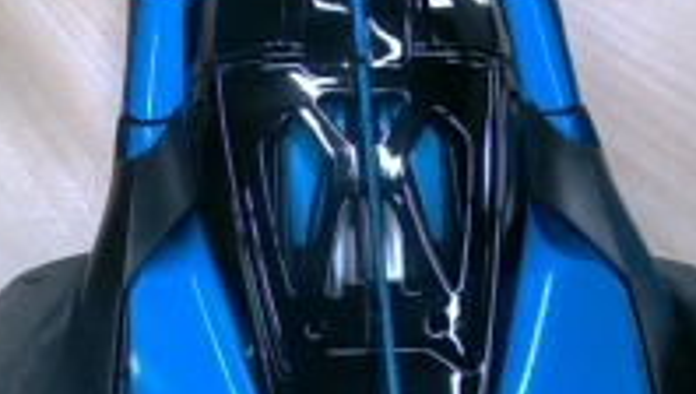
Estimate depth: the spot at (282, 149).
about 88 mm
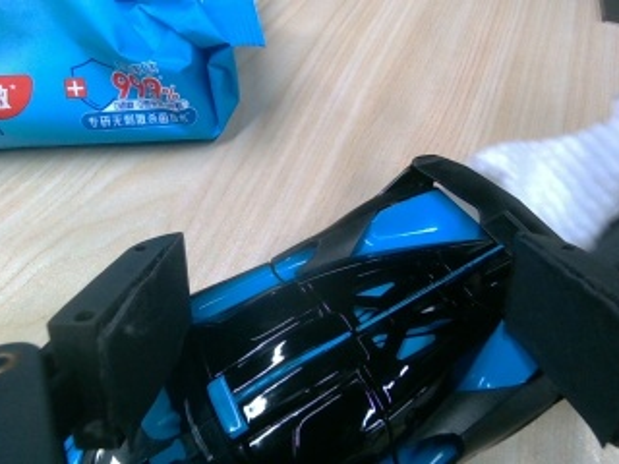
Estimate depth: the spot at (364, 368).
about 84 mm
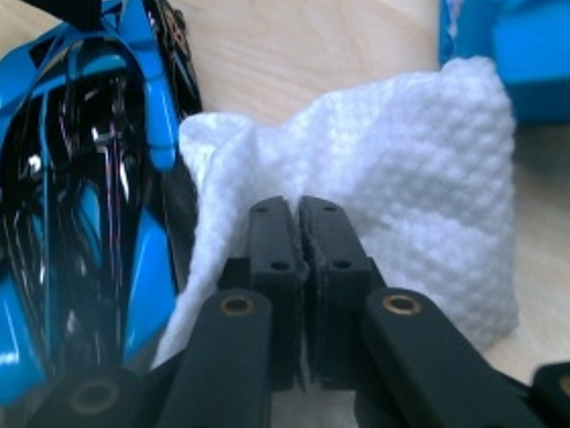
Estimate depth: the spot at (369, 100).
about 95 mm
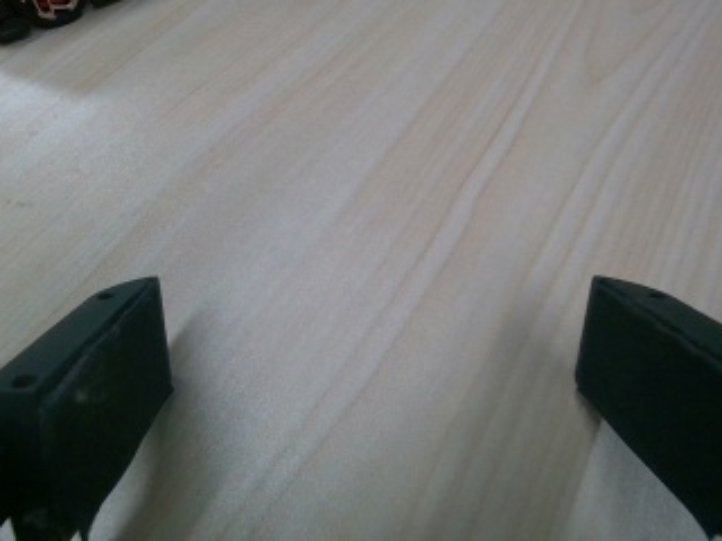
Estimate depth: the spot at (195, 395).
about 99 mm
